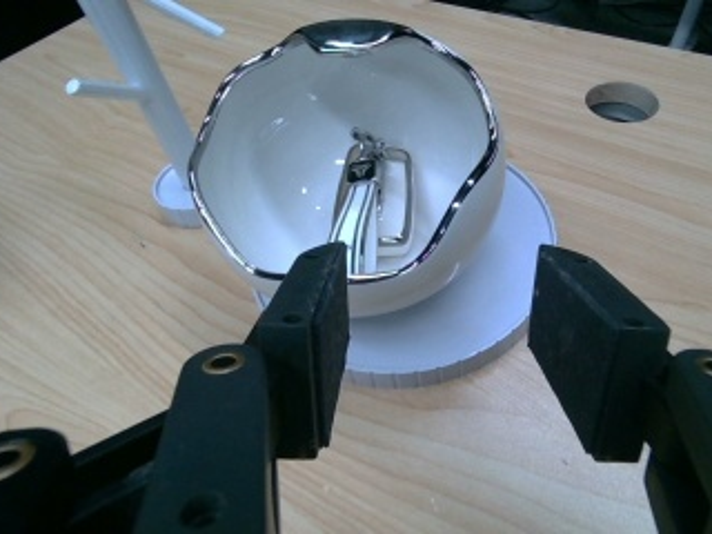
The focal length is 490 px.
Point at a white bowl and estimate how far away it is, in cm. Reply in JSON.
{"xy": [361, 74], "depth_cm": 25.1}
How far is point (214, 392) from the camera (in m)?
0.064
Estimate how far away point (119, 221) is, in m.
0.317
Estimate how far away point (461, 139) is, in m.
0.238
